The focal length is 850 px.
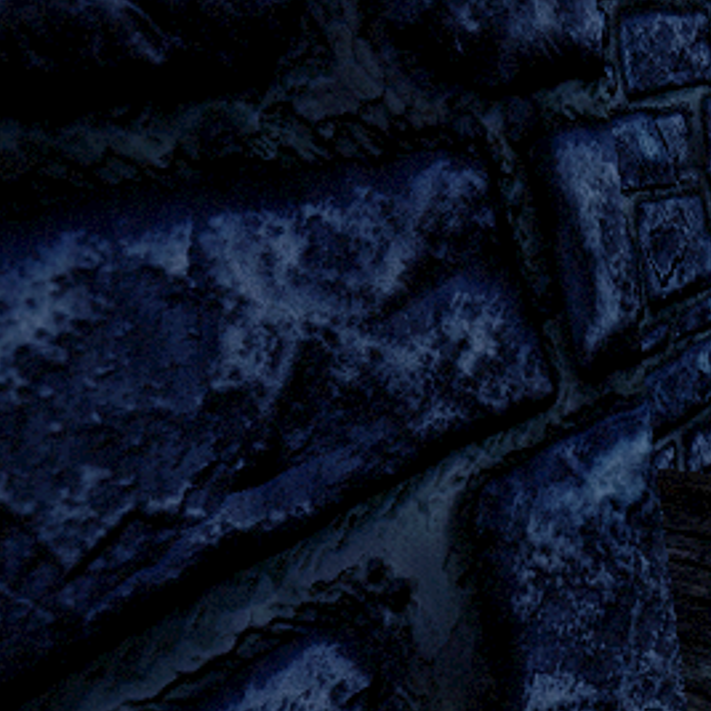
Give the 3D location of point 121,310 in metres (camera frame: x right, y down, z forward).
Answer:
(-0.21, -0.04, 0.86)

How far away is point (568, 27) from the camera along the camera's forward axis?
126cm

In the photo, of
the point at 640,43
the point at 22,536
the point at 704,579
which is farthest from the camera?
the point at 640,43

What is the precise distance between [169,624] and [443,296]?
1.67 ft

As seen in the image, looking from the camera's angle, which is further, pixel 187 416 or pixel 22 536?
pixel 187 416

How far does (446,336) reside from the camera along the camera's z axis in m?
1.12

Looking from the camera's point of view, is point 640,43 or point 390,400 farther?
point 640,43

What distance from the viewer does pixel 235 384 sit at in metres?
0.93

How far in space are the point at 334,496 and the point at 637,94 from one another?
3.73 meters

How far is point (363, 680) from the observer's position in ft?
3.41

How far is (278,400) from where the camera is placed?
962mm

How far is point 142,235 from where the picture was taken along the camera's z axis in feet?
2.86

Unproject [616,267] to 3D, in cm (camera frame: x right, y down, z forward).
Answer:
(43, -14, 137)

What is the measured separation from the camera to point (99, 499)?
845 millimetres

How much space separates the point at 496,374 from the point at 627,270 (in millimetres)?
390

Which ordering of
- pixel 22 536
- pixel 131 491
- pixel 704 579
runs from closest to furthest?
pixel 22 536 < pixel 131 491 < pixel 704 579

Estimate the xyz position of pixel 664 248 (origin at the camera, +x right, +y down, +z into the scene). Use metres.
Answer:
(1.63, -0.56, 4.35)

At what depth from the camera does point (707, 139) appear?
15.0ft

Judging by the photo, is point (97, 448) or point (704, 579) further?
point (704, 579)

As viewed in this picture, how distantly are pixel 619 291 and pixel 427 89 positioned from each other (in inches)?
19.7

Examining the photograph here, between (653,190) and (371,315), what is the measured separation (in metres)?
3.65

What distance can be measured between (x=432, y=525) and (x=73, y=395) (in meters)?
0.48

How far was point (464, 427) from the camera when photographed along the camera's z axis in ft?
3.74
